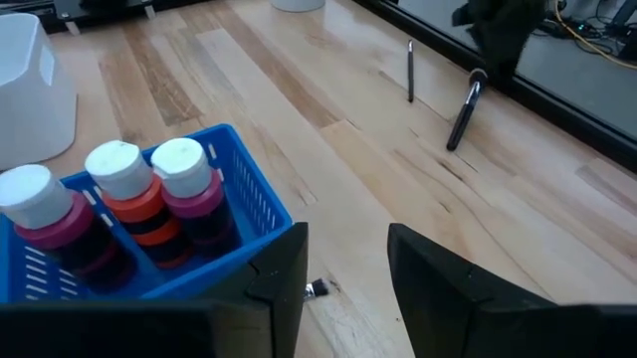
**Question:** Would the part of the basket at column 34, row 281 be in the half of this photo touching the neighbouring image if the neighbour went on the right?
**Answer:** no

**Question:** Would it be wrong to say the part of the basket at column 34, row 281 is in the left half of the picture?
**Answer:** no

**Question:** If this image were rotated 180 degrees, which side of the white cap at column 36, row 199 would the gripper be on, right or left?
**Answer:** left

